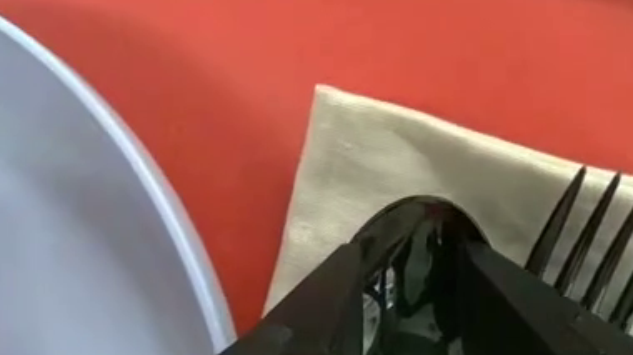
Query: Which way, left or right in the camera's view, would the spoon at (x=400, y=329) move if kicked on the side turned away from the fork at (x=627, y=240)?
Result: right
Query: Suppose the planner mirrors the frame horizontally. Which side, right or left, holds the fork at (x=627, y=240)?
Result: left
